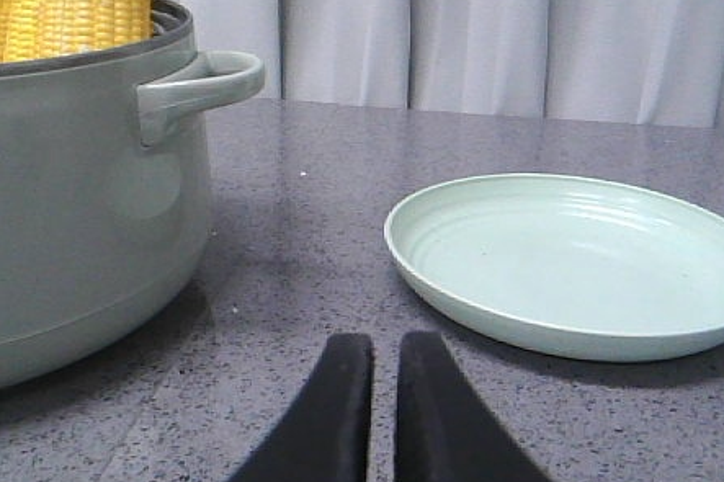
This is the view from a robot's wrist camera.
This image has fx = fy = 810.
The green plate located at x=585, y=263 has a depth from the camera of 447 mm.
Distance from the fingertips to the pot located at x=13, y=216: 210 mm.
Aligning the TCP with the green plate located at x=585, y=263 requires a shift to the right.
